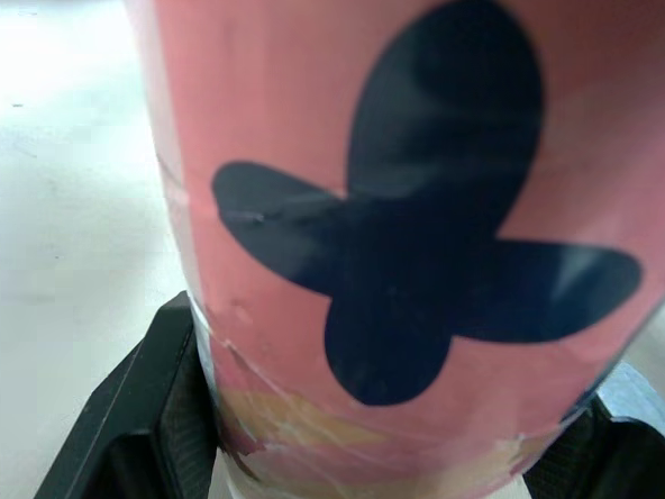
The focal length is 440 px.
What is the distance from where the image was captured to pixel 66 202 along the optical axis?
16.1 centimetres

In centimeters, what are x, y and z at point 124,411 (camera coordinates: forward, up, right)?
(5.9, -2.2, -2.8)

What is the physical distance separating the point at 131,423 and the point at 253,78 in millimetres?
46

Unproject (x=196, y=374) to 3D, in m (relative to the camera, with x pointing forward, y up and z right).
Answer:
(0.067, -0.019, -0.021)

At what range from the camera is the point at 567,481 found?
6.6 cm

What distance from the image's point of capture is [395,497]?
0.060 m

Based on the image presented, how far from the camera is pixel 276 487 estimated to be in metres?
0.065

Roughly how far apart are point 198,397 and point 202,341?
0.037ft

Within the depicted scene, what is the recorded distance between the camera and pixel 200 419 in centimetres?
6.8

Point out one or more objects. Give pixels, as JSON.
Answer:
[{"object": "tube", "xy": [415, 207]}]

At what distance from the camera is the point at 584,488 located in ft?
0.212

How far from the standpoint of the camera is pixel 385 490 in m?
0.060

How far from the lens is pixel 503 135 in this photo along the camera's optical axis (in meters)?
0.044

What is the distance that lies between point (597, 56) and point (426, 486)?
55mm

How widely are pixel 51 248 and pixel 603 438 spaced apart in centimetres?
15.6
